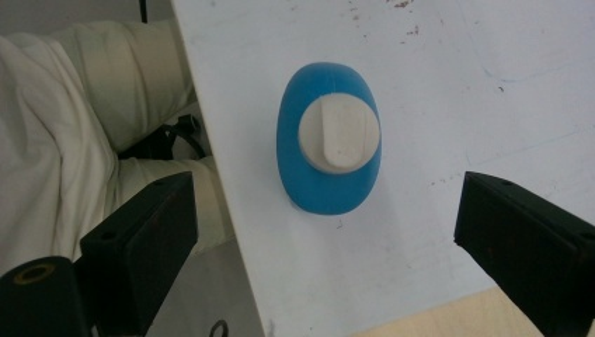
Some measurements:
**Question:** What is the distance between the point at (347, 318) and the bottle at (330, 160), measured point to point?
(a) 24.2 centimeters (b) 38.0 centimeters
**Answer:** (a) 24.2 centimeters

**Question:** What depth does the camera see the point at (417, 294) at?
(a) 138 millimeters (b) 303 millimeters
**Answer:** (b) 303 millimeters

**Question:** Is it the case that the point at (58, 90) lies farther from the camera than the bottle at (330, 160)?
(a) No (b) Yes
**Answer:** (b) Yes

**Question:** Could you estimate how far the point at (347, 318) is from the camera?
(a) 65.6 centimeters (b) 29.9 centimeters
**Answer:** (b) 29.9 centimeters

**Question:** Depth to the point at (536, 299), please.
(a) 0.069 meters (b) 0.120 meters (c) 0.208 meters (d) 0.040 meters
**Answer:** (a) 0.069 meters

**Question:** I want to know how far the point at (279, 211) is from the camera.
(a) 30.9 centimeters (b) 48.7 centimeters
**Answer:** (a) 30.9 centimeters

